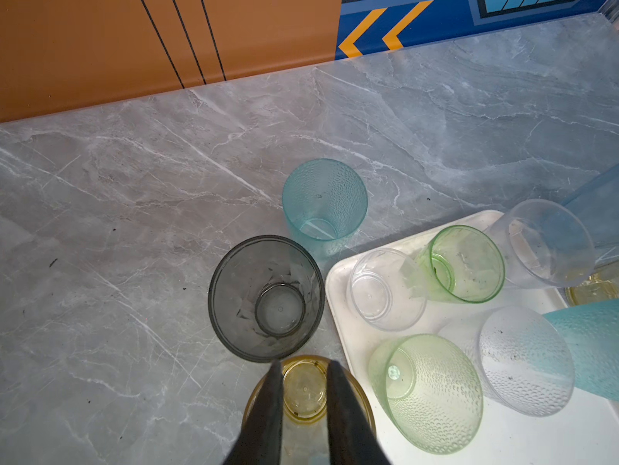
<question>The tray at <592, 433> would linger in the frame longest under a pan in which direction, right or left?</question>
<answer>right</answer>
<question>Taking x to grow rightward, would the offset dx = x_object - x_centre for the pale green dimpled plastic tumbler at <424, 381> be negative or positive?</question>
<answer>positive</answer>
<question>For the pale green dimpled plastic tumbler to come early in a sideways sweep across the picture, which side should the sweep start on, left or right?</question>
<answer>right</answer>
